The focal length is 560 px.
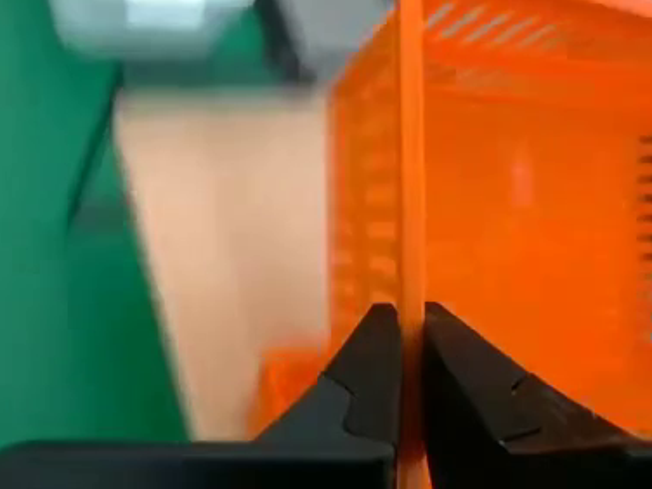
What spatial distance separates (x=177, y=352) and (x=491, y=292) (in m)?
0.134

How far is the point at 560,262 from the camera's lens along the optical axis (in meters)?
0.196

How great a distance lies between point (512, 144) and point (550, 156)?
17 mm

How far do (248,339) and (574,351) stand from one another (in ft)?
0.453

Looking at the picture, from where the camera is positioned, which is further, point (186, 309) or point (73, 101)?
point (73, 101)

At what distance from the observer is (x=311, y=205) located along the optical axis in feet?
0.971

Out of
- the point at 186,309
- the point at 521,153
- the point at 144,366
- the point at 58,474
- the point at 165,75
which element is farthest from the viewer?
the point at 165,75

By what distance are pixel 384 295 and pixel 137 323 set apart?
0.967 feet

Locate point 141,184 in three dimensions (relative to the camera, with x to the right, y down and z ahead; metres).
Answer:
(-0.083, -0.027, 0.255)

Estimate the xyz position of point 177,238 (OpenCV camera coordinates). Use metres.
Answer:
(-0.067, -0.003, 0.256)

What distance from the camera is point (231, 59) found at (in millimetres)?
483

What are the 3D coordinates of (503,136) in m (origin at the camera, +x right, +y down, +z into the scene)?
(0.060, -0.037, 0.186)

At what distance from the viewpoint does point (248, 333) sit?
10.19 inches

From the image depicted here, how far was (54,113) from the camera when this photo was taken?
394 millimetres

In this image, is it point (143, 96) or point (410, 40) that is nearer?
point (410, 40)

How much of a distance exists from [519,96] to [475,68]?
0.097ft

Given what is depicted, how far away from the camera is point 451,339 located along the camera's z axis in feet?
0.283

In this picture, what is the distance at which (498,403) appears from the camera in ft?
0.215

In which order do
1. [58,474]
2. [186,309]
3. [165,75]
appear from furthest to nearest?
1. [165,75]
2. [186,309]
3. [58,474]

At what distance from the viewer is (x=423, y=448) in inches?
3.58

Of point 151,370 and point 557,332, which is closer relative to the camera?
point 557,332

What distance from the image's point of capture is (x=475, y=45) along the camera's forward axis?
149mm

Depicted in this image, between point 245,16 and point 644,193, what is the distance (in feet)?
1.314
